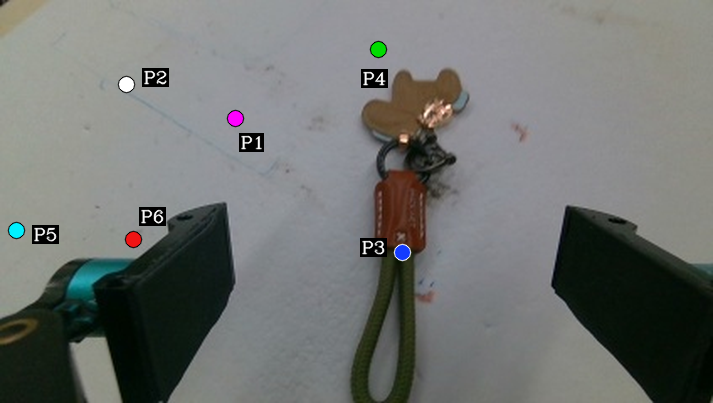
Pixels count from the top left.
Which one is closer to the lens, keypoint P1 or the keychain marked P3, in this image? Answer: keychain marked P3
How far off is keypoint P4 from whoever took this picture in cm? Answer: 22.3
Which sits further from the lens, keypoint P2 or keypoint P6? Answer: keypoint P2
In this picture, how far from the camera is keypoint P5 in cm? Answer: 20.6
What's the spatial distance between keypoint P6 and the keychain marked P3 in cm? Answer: 14.3
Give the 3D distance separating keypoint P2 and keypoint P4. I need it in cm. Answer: 16.8
